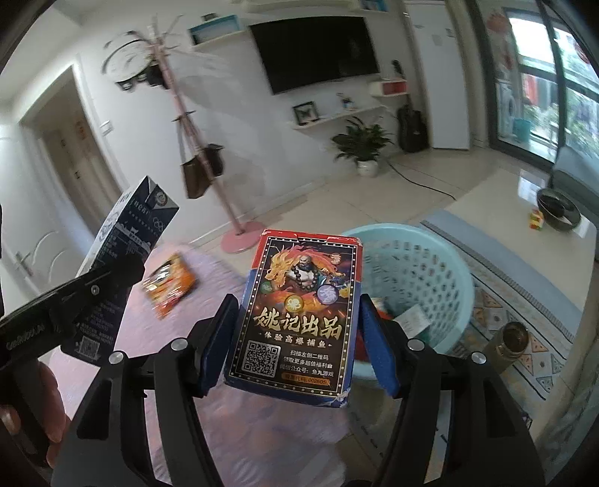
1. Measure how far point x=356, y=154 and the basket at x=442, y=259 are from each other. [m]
1.64 m.
